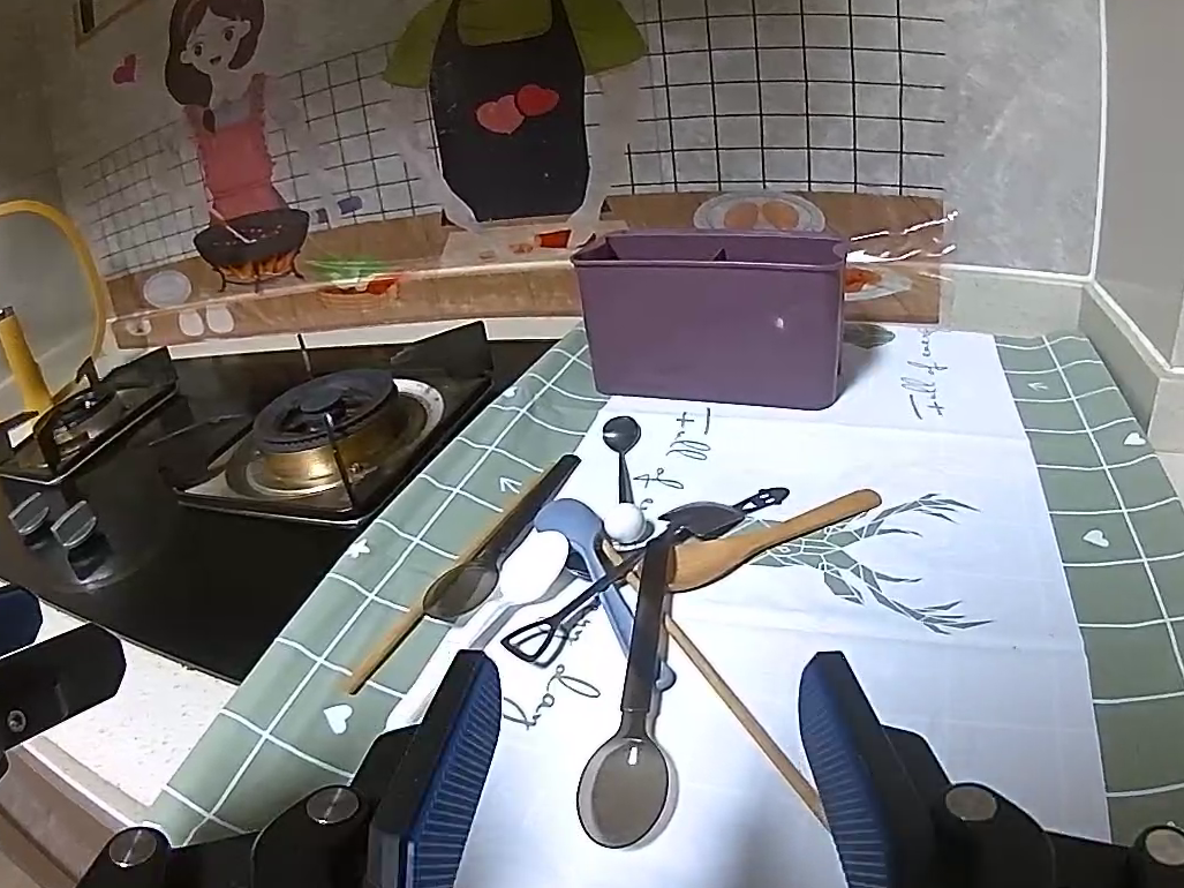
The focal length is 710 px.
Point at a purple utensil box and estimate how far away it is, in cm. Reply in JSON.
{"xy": [724, 317], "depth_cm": 46.9}
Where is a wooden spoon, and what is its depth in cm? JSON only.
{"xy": [699, 563], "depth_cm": 35.7}
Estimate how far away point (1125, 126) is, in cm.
42.1
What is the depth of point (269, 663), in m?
0.302
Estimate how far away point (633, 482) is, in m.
0.433
